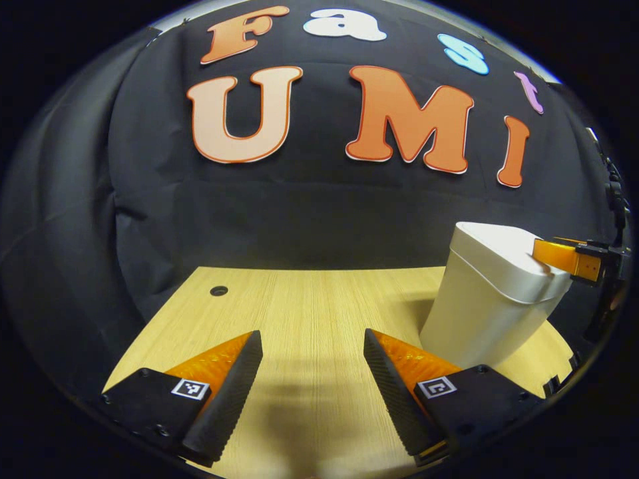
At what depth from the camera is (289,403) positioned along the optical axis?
281 mm

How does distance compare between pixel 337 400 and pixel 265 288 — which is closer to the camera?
pixel 337 400

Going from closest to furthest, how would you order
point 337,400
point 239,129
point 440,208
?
1. point 337,400
2. point 239,129
3. point 440,208

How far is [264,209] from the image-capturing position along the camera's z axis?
53.6 centimetres

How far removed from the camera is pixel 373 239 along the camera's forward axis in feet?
1.973

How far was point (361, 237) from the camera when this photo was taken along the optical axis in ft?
1.960

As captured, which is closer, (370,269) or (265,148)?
(265,148)

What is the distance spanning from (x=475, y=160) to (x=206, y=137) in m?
0.741

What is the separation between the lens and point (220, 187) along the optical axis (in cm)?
49.2

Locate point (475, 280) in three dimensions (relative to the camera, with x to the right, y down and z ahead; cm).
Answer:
(22.2, 6.3, 23.8)

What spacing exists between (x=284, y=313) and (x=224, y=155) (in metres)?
0.479

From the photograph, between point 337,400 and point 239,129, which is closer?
point 337,400

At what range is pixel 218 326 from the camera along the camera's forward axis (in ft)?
1.505

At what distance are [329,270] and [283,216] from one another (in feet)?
0.864

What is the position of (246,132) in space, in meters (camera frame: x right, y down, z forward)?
(-0.166, -0.285, 0.417)

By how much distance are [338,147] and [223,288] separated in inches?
21.97

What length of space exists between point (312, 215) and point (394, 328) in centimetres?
39.3

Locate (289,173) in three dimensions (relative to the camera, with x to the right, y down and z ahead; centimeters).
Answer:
(-7.0, -18.1, 48.7)

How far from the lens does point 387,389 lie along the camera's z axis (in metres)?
0.083

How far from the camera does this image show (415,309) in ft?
1.740

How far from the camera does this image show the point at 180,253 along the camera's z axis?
1.885 feet

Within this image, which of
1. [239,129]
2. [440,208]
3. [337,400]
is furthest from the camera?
[440,208]

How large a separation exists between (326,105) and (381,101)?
0.432 feet
